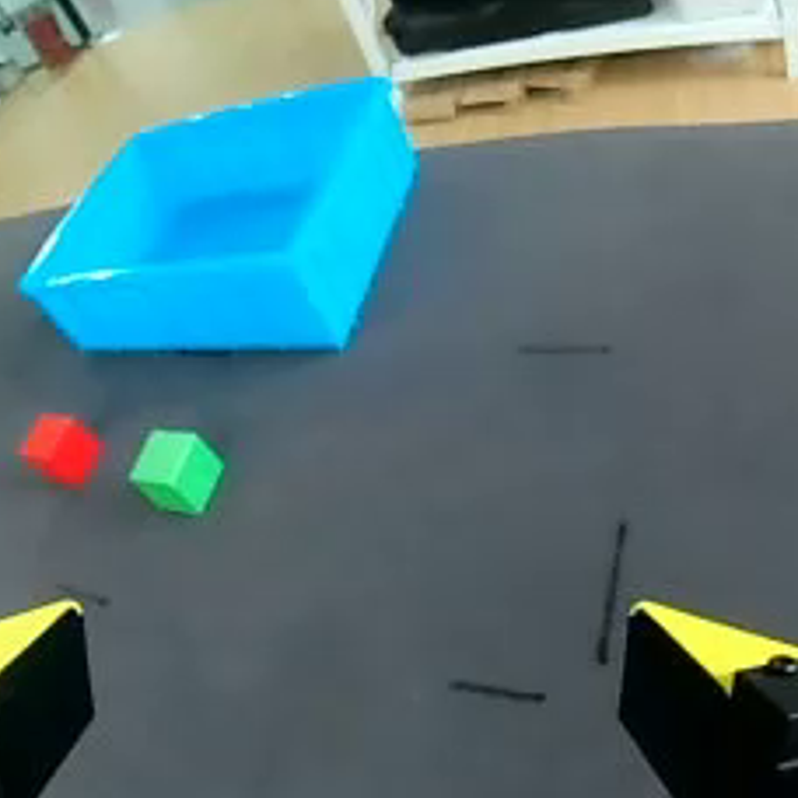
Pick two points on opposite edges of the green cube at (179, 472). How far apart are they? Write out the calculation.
Actual size ≈ 4.3 cm
Edges: (140, 452), (215, 490)
Size in pixels = √((215 - 140)² + (490 - 452)²) = 84 px
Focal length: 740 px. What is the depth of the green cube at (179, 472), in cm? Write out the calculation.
Depth = focal length · actual size / size in pixels = 740 · 4.3 / 84 = 37.9 cm
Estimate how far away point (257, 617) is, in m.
0.311
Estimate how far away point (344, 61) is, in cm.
236.6
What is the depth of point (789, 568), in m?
0.236
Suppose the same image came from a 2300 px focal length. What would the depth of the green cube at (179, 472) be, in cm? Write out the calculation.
Depth = focal length · actual size / size in pixels = 2300 · 4.3 / 84 = 117.7 cm
